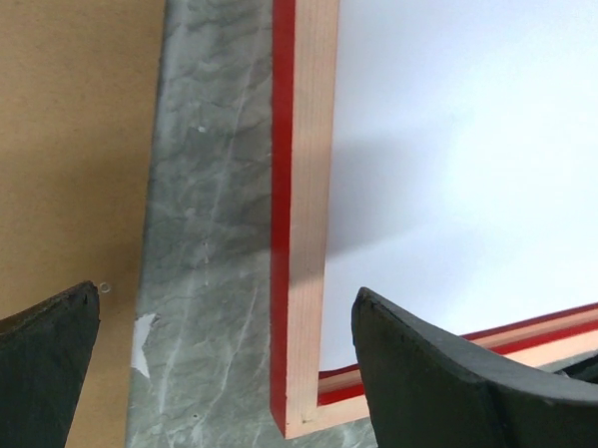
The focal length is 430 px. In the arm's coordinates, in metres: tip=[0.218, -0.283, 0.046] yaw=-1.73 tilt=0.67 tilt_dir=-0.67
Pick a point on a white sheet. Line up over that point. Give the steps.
White sheet: pixel (497, 190)
Where the gripper would land: (198, 260)
Gap right in the picture ≈ 0.158 m
Gap up in the picture ≈ 0.021 m
Picture right, in the arm's axes = (cos(yaw), sin(yaw)) = (cos(-1.73), sin(-1.73)) = (-0.159, -0.987)
Picture up, in the arm's axes = (-sin(yaw), cos(yaw)) = (0.987, -0.159)
Move = gap right * picture right + gap up * picture up = 0.158 * (-0.159, -0.987) + 0.021 * (0.987, -0.159) = (-0.004, -0.159) m
Goal = tip + move = (0.218, -0.283) + (-0.004, -0.159) = (0.214, -0.442) m
Distance to move = sqrt((-0.004)^2 + (-0.159)^2) = 0.159 m
Lined up already (within 0.02 m)? 0.159 >= 0.02, so no
